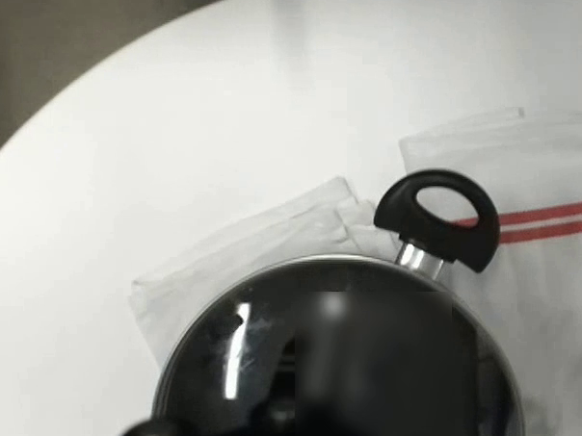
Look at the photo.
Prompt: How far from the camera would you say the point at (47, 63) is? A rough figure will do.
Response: ~142 cm

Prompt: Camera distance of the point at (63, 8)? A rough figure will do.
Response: ~142 cm

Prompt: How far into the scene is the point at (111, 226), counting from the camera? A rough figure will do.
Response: ~61 cm

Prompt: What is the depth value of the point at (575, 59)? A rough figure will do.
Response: ~54 cm

